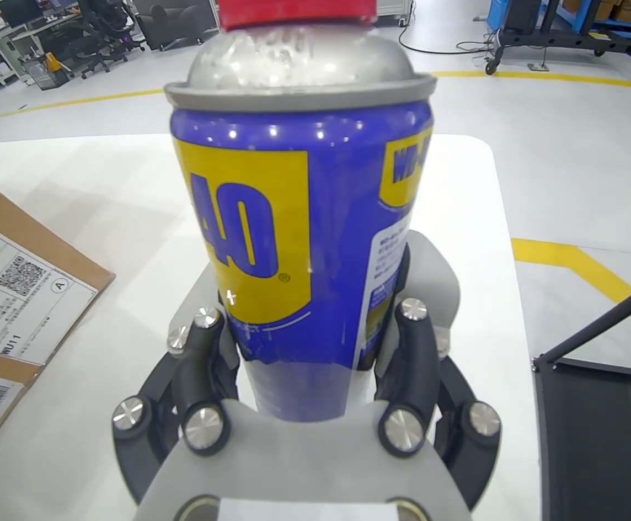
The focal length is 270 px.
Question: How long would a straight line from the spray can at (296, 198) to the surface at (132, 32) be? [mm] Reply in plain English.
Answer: ~5697 millimetres

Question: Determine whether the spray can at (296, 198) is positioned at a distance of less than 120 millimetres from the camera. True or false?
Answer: True.

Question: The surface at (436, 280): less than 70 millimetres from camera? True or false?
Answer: False.

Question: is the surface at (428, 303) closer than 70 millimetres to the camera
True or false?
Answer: False.

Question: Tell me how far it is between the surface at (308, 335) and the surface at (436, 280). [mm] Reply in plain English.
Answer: approx 48 millimetres

